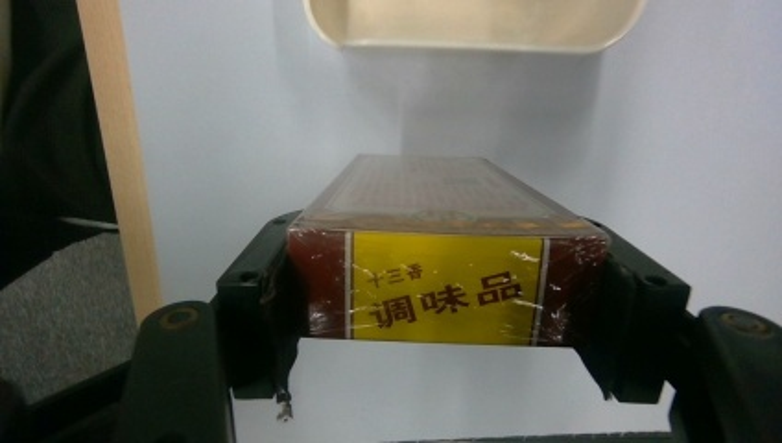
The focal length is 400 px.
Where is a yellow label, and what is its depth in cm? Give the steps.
Location: (443, 287)
Opposite edges: (353, 285), (537, 291)
Span in the image = √((537 - 353)² + (291 - 285)²) = 184 px
Actual span ≈ 3.3 cm
Distance = focal length · actual span / span in the image = 400 · 3.3 / 184 = 7.2 cm
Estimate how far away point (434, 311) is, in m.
0.071
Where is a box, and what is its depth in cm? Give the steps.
Location: (441, 257)
Opposite edges: (288, 244), (605, 255)
Span in the image = √((605 - 288)² + (255 - 244)²) = 317 px
Actual span ≈ 5.8 cm
Distance = focal length · actual span / span in the image = 400 · 5.8 / 317 = 7.3 cm
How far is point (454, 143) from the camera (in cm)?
26.7
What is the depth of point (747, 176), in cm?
28.3
